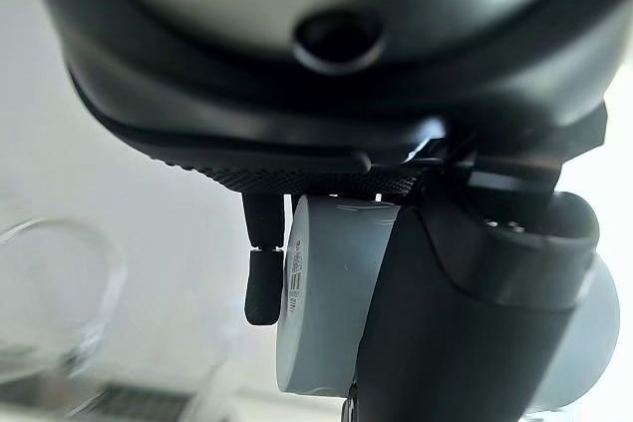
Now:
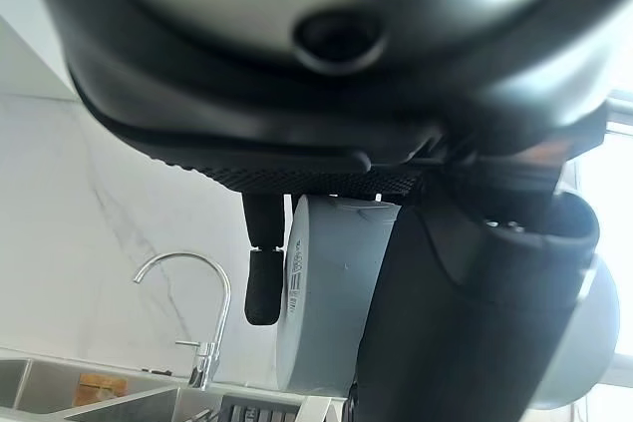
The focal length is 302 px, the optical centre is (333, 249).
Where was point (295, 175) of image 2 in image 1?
on the gripper
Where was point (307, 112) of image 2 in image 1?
on the gripper
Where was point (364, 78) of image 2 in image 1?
on the gripper
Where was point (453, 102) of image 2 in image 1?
on the gripper
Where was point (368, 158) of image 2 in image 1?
on the gripper
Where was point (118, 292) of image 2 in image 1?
out of view
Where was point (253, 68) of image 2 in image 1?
on the gripper
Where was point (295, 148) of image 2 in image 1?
on the gripper
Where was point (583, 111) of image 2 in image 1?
on the gripper
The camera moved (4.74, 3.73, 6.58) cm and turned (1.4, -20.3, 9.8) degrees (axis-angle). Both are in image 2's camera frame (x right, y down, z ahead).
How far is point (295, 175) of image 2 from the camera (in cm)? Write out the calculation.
Match in image 1: it moves with the camera, so can't triangulate
Depth ≈ 8.5 cm
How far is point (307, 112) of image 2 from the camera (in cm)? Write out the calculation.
Match in image 1: it moves with the camera, so can't triangulate
Depth ≈ 5.2 cm
